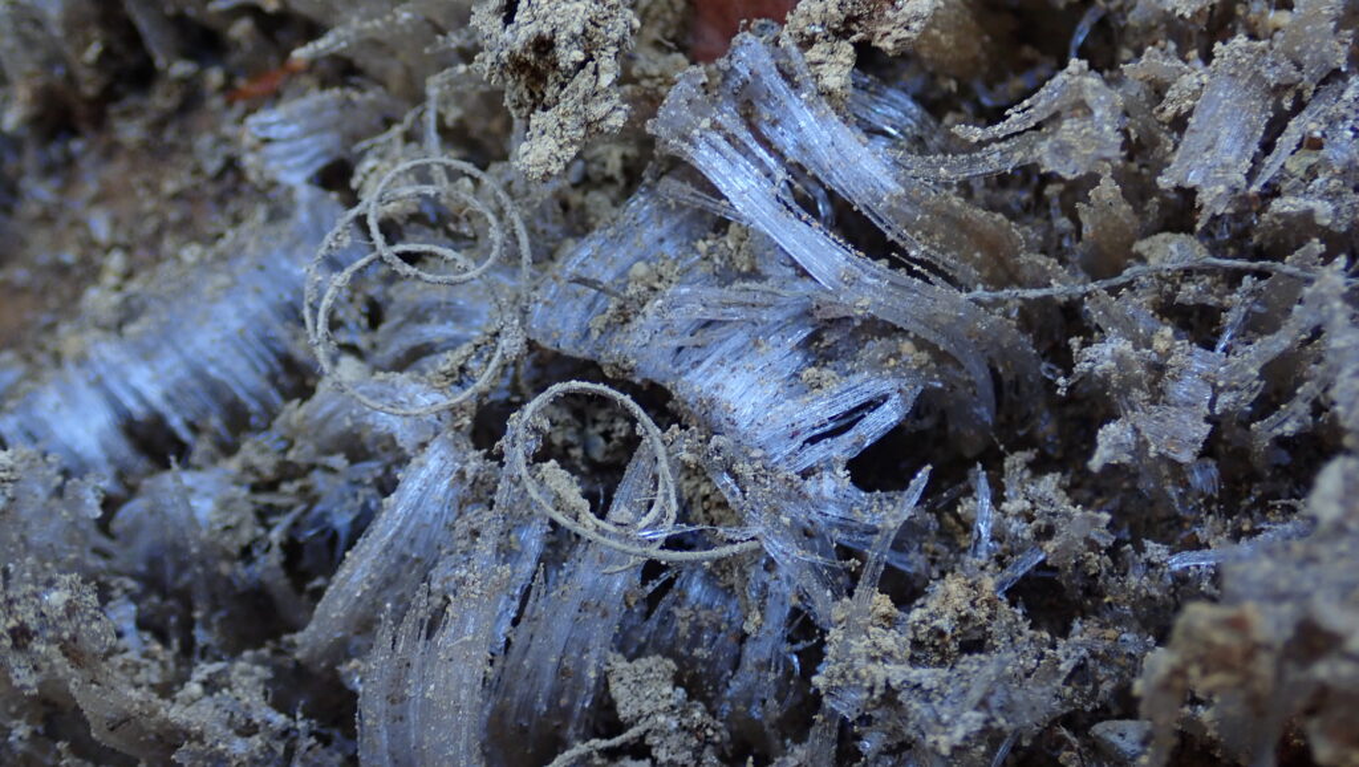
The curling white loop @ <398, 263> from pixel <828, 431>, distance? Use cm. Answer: 4.7 cm
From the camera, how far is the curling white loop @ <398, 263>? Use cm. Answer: 16.5 cm
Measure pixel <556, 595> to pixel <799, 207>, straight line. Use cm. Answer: 4.6 cm
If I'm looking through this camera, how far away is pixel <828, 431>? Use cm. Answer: 16.0 cm
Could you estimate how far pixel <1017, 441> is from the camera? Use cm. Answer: 16.6 cm
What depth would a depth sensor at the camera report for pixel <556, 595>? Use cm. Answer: 16.1 cm
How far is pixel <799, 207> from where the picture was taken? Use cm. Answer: 16.2 cm
